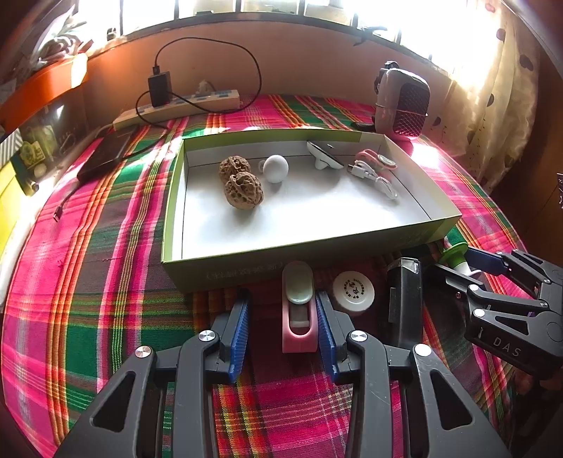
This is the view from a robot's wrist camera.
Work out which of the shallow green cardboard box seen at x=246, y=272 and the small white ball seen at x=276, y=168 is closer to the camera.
the shallow green cardboard box
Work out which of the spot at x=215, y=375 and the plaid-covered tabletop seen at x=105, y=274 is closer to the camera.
the spot at x=215, y=375
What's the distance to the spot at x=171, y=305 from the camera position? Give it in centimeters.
~12.0 cm
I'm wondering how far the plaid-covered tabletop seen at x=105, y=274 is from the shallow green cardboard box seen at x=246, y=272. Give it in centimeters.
~11.6 cm
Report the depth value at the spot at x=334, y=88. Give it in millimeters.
~447 mm
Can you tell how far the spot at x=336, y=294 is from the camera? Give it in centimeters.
~11.5 cm
